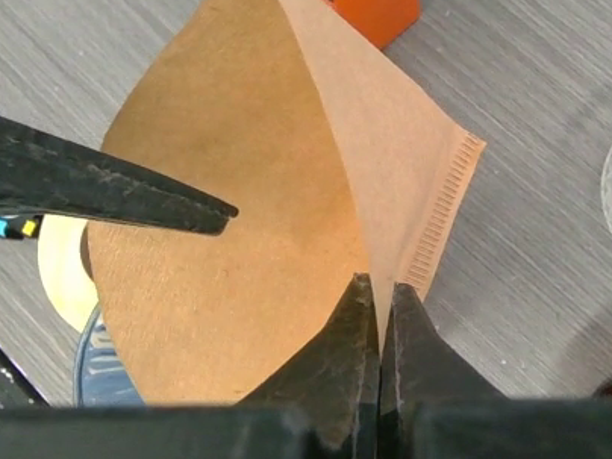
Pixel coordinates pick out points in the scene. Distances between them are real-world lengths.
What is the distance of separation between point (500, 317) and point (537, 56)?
0.165 m

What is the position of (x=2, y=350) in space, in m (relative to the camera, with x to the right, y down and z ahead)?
(-0.201, 0.081, 0.473)

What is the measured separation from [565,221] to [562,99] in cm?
7.7

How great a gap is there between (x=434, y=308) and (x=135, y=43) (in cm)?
27.1

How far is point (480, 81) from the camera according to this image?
40.4 cm

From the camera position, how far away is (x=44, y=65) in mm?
482

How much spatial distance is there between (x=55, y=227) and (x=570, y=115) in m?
0.333

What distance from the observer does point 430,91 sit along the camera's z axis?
0.413m

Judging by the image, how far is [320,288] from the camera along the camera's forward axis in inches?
5.73

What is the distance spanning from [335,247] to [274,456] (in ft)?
0.353

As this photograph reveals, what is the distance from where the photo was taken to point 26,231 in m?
0.454

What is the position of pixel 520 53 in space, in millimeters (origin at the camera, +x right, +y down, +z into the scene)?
(137, -112, 399)

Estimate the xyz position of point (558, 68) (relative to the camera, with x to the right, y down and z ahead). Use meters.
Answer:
(0.159, -0.101, 0.392)

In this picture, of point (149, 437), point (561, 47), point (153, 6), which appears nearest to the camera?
point (149, 437)

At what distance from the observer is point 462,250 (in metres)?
0.398

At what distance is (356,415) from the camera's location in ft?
0.241

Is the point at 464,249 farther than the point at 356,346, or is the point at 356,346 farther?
the point at 464,249

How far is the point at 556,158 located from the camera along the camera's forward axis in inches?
15.29

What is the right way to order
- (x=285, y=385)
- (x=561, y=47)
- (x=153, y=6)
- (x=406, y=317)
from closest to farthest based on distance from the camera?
(x=285, y=385), (x=406, y=317), (x=561, y=47), (x=153, y=6)

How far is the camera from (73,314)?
0.432 metres

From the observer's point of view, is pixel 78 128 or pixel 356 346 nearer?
pixel 356 346

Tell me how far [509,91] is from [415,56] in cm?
6.5

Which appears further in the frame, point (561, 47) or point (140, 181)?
point (561, 47)
